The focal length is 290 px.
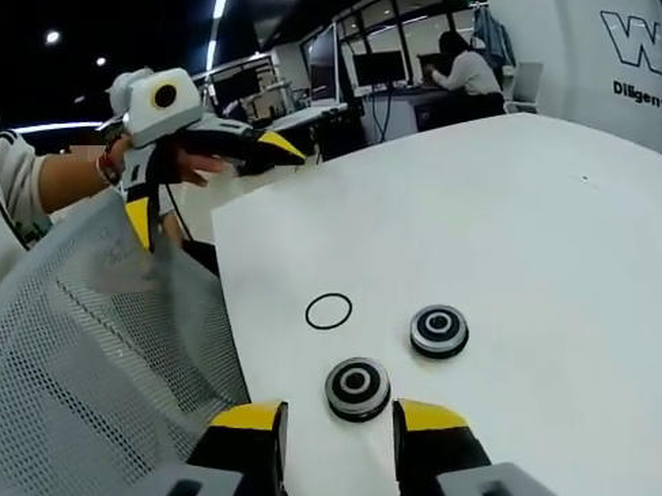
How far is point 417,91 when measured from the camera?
1.99 metres

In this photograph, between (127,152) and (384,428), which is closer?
(384,428)

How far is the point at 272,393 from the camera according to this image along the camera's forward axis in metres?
0.20

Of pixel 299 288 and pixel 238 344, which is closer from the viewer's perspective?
pixel 238 344

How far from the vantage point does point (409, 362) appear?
0.19 metres

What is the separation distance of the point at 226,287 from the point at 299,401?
0.635 feet

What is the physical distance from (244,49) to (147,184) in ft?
17.54

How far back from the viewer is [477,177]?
1.398 feet

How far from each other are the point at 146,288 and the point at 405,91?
2.44 meters

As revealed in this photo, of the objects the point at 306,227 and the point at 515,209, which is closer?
the point at 515,209

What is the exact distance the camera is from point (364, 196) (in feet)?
1.48

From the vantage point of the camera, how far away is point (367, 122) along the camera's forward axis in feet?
7.30

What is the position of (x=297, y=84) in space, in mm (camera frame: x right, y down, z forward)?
(-561, -2752, 4270)

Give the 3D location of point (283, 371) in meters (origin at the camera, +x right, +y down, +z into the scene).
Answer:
(-0.038, 0.098, 0.213)

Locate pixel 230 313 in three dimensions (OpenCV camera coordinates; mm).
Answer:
(-109, 69, 292)

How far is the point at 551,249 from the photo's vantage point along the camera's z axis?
245 millimetres

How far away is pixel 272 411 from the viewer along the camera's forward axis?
0.303ft

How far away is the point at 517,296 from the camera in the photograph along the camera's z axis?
0.693ft

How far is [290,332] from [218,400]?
89mm

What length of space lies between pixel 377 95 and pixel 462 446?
99.94 inches

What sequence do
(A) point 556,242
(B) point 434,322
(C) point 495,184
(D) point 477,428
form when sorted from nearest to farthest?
(D) point 477,428
(B) point 434,322
(A) point 556,242
(C) point 495,184

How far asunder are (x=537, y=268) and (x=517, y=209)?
0.12 m

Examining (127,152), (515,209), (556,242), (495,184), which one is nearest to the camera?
(127,152)
